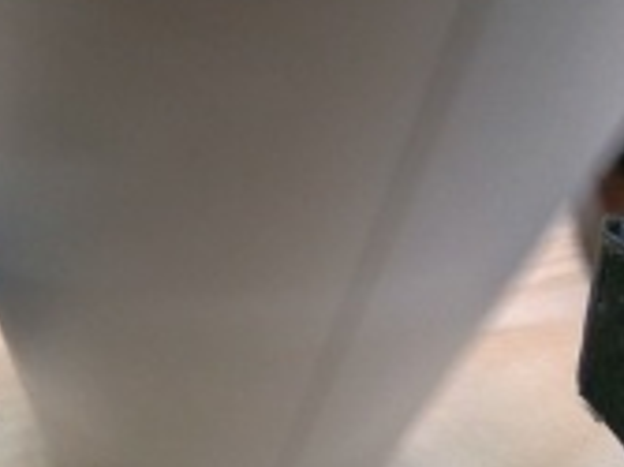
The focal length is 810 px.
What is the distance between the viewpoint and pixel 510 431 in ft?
0.486

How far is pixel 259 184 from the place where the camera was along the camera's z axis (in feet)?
0.207

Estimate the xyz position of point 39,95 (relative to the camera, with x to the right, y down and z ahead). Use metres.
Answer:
(-0.021, -0.011, 0.060)

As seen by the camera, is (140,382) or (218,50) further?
(140,382)

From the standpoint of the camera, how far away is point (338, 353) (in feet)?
0.272

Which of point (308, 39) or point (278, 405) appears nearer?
point (308, 39)

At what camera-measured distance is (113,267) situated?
0.073m

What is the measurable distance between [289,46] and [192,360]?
39mm

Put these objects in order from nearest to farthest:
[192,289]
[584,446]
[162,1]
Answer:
[162,1]
[192,289]
[584,446]

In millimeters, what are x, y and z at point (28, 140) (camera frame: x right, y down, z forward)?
(-24, -8, 65)

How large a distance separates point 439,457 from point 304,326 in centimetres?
7.3

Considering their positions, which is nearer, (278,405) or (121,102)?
(121,102)

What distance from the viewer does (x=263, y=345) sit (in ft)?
0.262

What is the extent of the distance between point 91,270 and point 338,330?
0.024 meters

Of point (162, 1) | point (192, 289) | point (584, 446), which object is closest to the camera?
point (162, 1)

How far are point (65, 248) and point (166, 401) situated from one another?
0.024 meters

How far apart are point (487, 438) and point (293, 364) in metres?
0.074

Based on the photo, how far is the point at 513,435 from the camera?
14.7cm

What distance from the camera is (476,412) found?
149mm

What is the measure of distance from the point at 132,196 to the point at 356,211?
0.060ft

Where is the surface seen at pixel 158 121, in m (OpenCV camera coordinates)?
(-0.011, -0.008, 0.059)

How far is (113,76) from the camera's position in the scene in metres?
0.056

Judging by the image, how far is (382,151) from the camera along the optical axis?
6.2 centimetres
